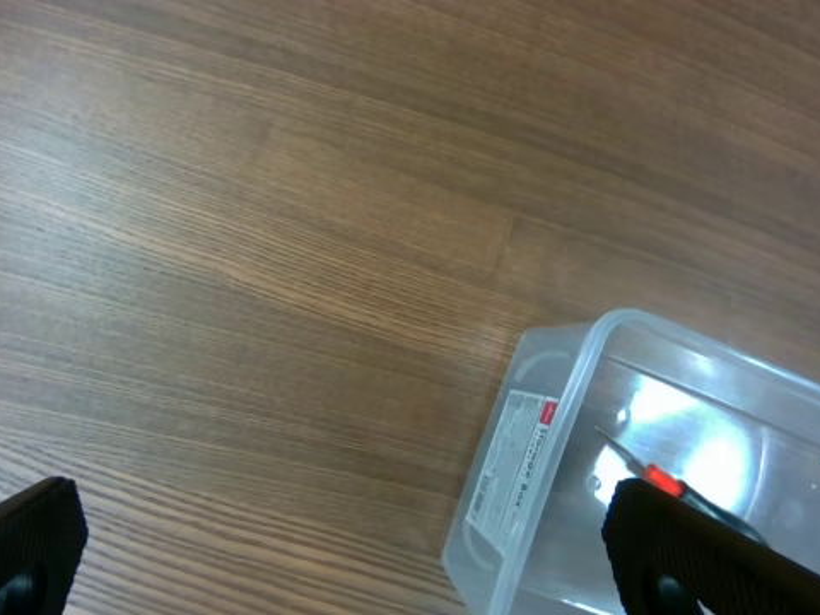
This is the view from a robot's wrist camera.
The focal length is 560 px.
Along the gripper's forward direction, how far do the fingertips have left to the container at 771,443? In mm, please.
Approximately 230 millimetres.
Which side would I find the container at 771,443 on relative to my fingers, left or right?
Right.
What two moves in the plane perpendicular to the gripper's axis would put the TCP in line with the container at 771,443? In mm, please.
292 millimetres to the right; 177 millimetres down.
